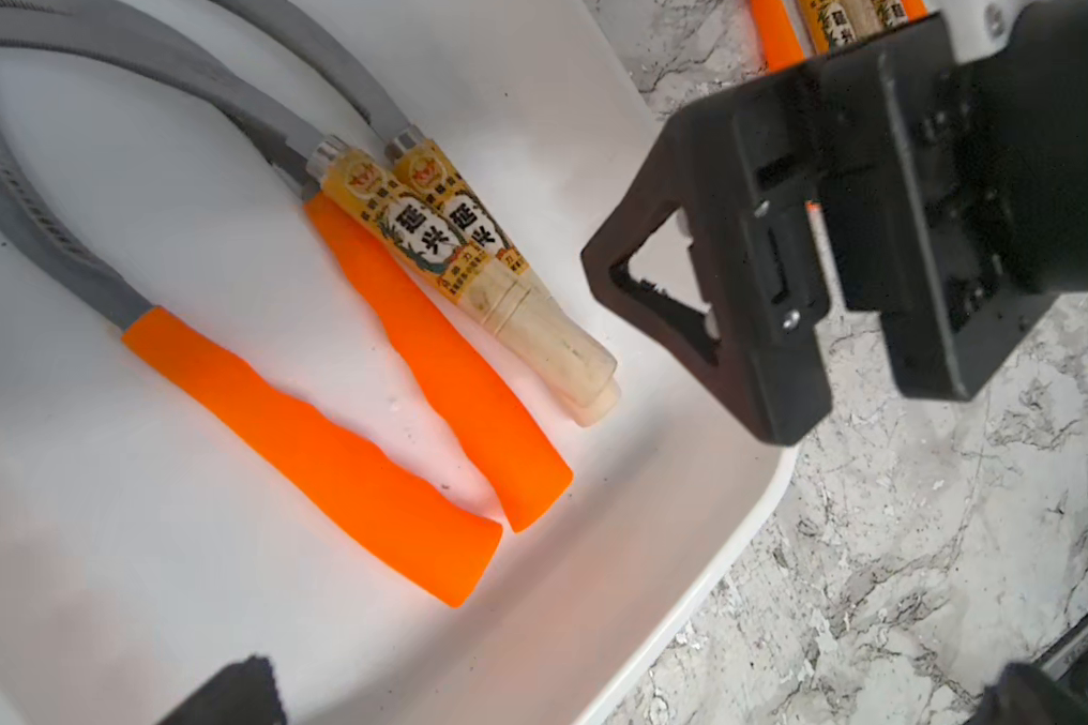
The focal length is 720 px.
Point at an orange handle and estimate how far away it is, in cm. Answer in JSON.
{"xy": [395, 516], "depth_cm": 26.0}
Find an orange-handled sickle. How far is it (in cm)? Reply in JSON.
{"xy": [767, 8], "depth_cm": 41.4}
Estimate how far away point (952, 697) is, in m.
0.084
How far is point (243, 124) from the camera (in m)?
0.275
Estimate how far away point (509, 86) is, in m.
0.335
